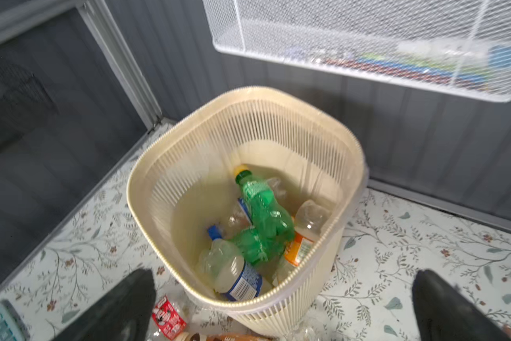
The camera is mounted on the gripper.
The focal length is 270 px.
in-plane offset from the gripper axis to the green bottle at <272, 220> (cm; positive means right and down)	-1.5, 22.0
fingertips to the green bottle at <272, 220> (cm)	33.8
